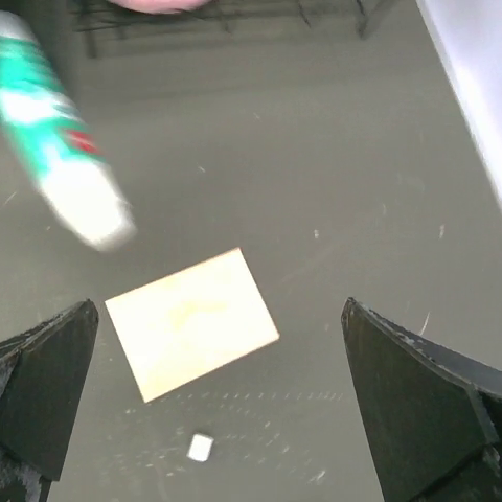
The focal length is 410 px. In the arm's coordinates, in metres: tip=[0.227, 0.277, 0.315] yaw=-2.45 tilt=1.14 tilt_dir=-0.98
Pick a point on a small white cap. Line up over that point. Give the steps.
Small white cap: at (202, 443)
Going straight down, the gripper lands at: (158, 344)
Error right in the picture ≈ 0.048 m
Error up in the picture ≈ -0.098 m
Picture right, in the arm's axes = (cos(yaw), sin(yaw)) = (cos(-2.45), sin(-2.45)) = (-0.770, -0.638)
Picture up, in the arm's axes = (-sin(yaw), cos(yaw)) = (0.638, -0.770)
Move = error right * picture right + error up * picture up = 0.048 * (-0.770, -0.638) + (-0.098) * (0.638, -0.770) = (-0.099, 0.045) m
New position = tip + move = (0.227, 0.277) + (-0.099, 0.045) = (0.128, 0.322) m
Distance to move = sqrt((-0.099)^2 + 0.045^2) = 0.109 m
Lined up already (within 0.02 m)? 0.109 >= 0.02, so no
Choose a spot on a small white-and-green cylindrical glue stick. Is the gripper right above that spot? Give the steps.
Small white-and-green cylindrical glue stick: at (39, 119)
Going straight down, the gripper lands at: (158, 344)
Error right in the picture ≈ -0.063 m
Error up in the picture ≈ 0.052 m
Picture right, in the arm's axes = (cos(yaw), sin(yaw)) = (cos(-2.45), sin(-2.45)) = (-0.770, -0.638)
Picture up, in the arm's axes = (-sin(yaw), cos(yaw)) = (0.638, -0.770)
Move = error right * picture right + error up * picture up = -0.063 * (-0.770, -0.638) + 0.052 * (0.638, -0.770) = (0.082, 0.000) m
New position = tip + move = (0.227, 0.277) + (0.082, 0.000) = (0.309, 0.277) m
Distance to move = sqrt(0.082^2 + 0.000^2) = 0.082 m
Lined up (within 0.02 m)? 0.082 >= 0.02, so no
